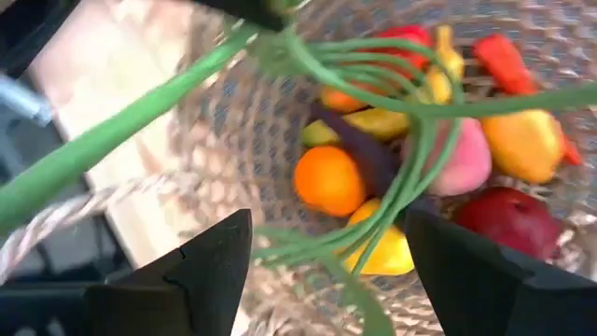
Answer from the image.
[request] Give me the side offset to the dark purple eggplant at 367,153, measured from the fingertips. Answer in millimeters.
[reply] Right: 48mm.
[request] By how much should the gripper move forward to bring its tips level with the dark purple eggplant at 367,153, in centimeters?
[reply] Approx. 17.3cm.
